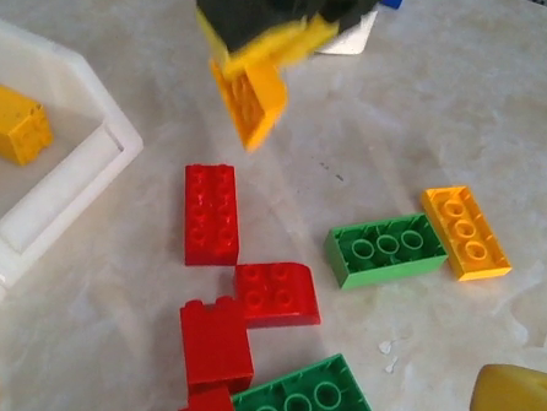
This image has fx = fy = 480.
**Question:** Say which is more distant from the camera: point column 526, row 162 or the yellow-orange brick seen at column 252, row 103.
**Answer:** Point column 526, row 162 is farther.

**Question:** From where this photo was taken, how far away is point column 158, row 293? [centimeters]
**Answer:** About 27.6 cm.

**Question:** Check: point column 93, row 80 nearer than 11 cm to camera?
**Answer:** No.

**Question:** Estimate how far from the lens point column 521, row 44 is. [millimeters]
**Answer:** About 467 mm.

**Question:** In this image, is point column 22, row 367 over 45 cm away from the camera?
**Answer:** No.

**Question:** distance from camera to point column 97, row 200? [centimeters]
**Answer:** It's roughly 30.6 cm from the lens.

